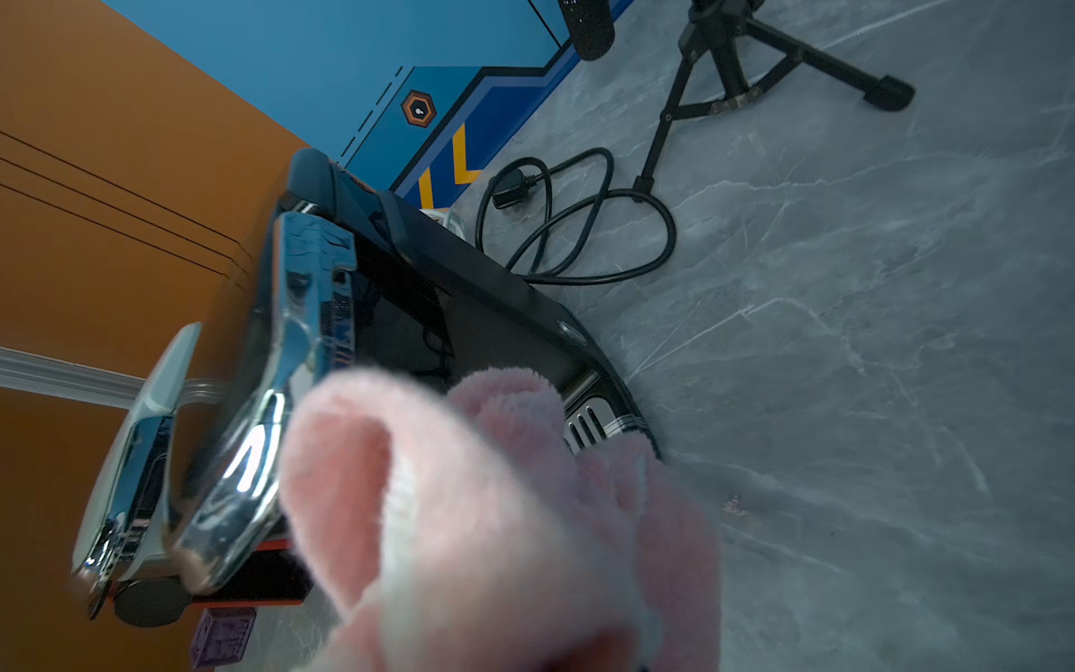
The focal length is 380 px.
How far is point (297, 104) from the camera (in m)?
0.50
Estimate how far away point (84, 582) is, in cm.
24.0
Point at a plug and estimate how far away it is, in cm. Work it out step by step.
Pixel: (513, 187)
Edge pixels: (492, 202), (526, 179)
Size in the image = sqrt((526 - 492)**2 + (202 - 179)**2) = 41 px
True size ~ 4.7 cm
Depth = focal length * true size / size in the image = 380 * 4.7 / 41 = 43.6 cm
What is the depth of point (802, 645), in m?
0.18
